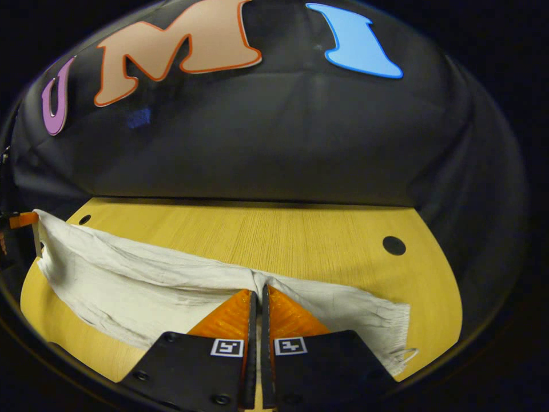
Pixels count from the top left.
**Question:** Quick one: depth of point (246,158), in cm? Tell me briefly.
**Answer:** I'd estimate 30.5 cm.

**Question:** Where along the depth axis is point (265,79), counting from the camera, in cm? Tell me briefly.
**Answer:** The camera is 21.6 cm from point (265,79).

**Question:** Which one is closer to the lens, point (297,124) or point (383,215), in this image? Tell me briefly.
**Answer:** Looks like point (297,124).

